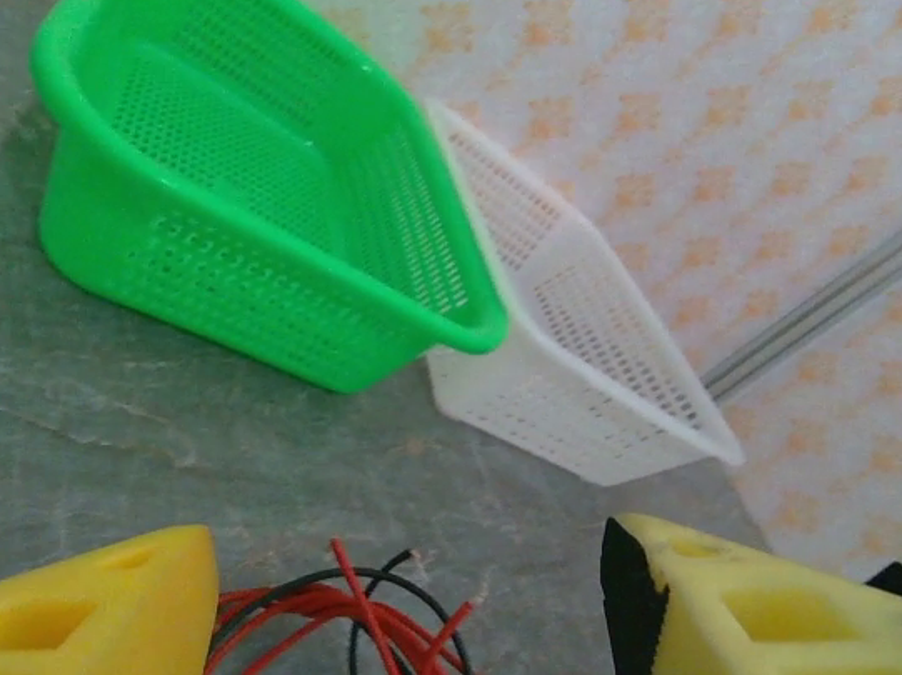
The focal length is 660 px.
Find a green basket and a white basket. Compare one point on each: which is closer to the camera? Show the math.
Green basket: pixel (254, 190), depth ≈ 47.6 cm
White basket: pixel (591, 387), depth ≈ 38.7 cm
Comparison: 38.7 < 47.6
Closer: white basket
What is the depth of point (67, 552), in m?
0.22
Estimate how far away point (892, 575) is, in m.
0.29
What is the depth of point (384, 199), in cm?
51.5
